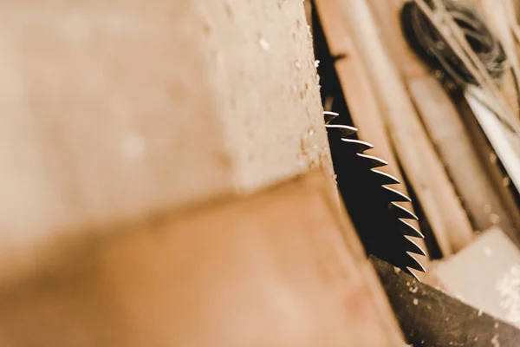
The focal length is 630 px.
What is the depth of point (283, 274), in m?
0.334
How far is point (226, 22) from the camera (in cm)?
37.4
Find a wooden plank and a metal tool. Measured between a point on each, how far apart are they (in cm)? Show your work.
Wooden plank: pixel (460, 159), depth ≈ 105.1 cm
Metal tool: pixel (372, 199), depth ≈ 55.2 cm
Difference in the image plane ≈ 24.1 cm
Depth difference = 105.1 - 55.2 = 49.9 cm
Distance = sqrt(difference in the image plane^2 + depth difference^2) = sqrt(24.1^2 + 49.9^2) = 55.4 cm
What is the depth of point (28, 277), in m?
0.316
